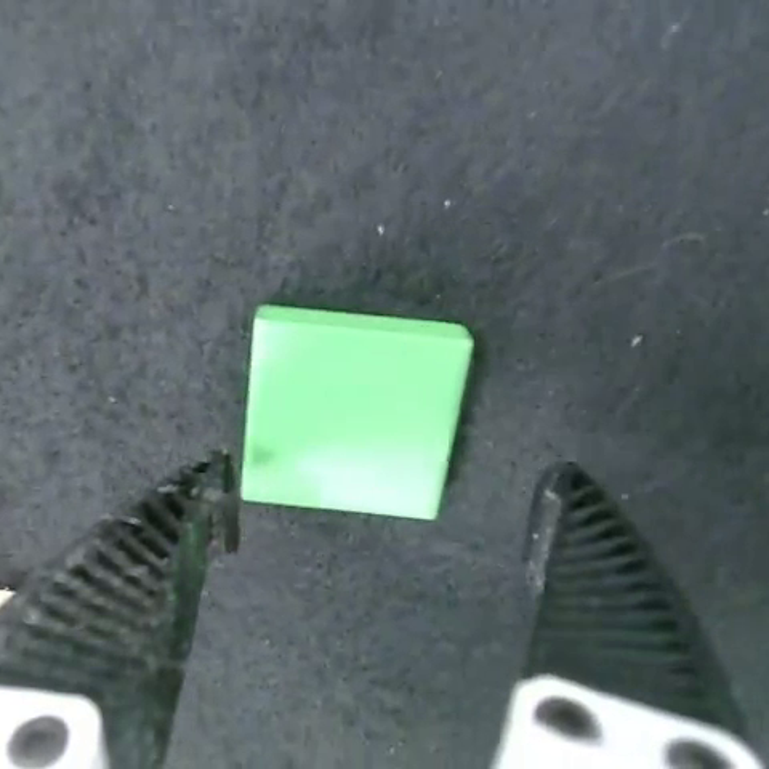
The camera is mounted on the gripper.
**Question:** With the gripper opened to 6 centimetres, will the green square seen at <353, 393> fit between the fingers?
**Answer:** yes

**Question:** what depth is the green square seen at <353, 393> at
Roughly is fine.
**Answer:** About 13 centimetres.

